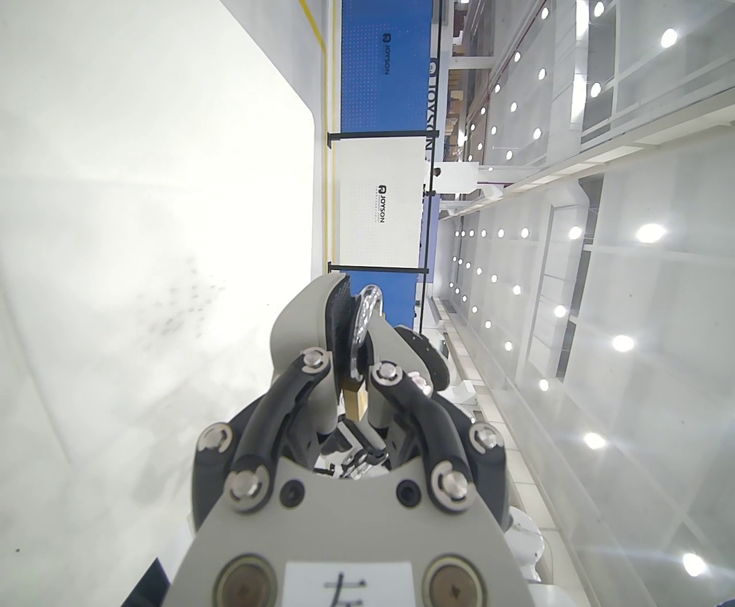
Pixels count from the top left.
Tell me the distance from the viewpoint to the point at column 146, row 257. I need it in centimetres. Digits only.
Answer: 23.8
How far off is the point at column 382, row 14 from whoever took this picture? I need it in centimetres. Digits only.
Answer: 255.6
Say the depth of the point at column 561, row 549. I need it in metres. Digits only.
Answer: 5.200
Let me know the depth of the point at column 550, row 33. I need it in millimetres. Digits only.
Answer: 6333
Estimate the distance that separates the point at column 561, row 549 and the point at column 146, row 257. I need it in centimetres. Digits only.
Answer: 835.8
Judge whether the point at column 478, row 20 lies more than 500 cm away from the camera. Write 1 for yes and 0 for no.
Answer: 1
